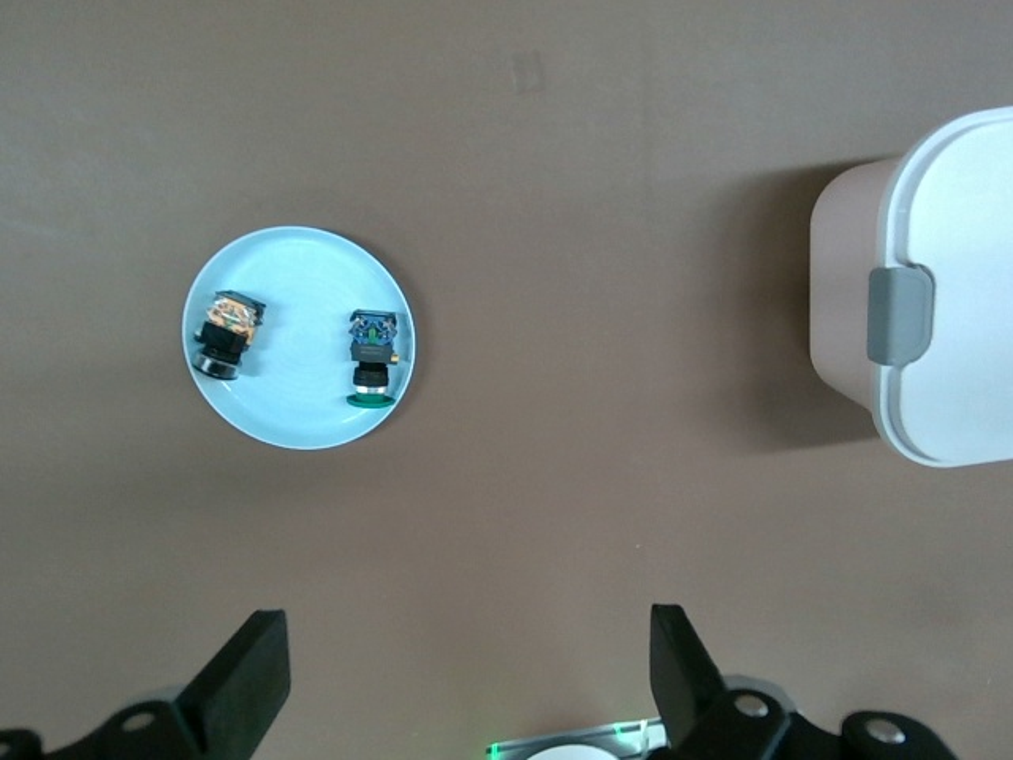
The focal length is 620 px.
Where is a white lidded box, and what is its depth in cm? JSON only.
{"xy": [948, 301], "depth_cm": 39.2}
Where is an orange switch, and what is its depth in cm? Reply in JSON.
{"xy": [225, 330], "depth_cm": 47.9}
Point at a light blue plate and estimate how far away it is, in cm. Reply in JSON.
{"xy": [299, 417], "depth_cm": 53.0}
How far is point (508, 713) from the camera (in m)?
0.633
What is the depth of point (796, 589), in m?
0.626
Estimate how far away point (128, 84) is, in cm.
45.5
